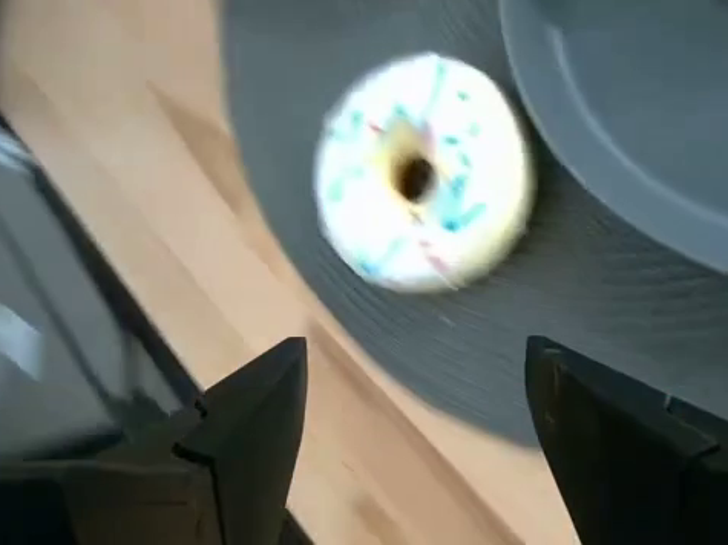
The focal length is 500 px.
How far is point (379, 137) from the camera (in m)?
0.179
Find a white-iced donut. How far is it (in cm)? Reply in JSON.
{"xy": [425, 178], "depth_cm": 17.5}
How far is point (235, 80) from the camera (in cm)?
25.7
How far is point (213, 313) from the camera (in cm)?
28.7
